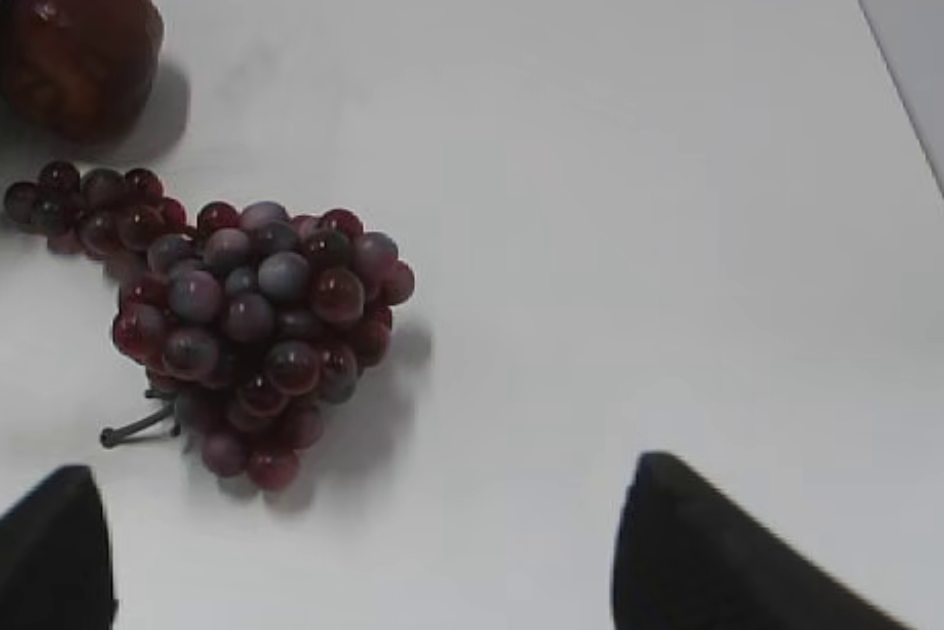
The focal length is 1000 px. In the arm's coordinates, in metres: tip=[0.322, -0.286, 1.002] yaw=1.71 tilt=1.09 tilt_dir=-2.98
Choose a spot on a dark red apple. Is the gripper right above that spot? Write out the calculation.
Dark red apple: pixel (79, 48)
Spot straight below the gripper: below the image
Error right in the image ≈ -0.123 m
Error up in the image ≈ 0.304 m
Image right, in the arm's axes = (cos(yaw), sin(yaw)) = (cos(1.71), sin(1.71)) = (-0.139, 0.990)
Image up, in the arm's axes = (-sin(yaw), cos(yaw)) = (-0.990, -0.139)
Move = error right · image right + error up · image up = -0.123 · (-0.139, 0.990) + 0.304 · (-0.990, -0.139) = (-0.284, -0.164) m
Goal = tip + move = (0.322, -0.286) + (-0.284, -0.164) = (0.038, -0.450) m
Distance to move = √((-0.284)² + (-0.164)²) = 0.328 m
Lined up (within 0.02 m)? 0.328 ≥ 0.02, so no
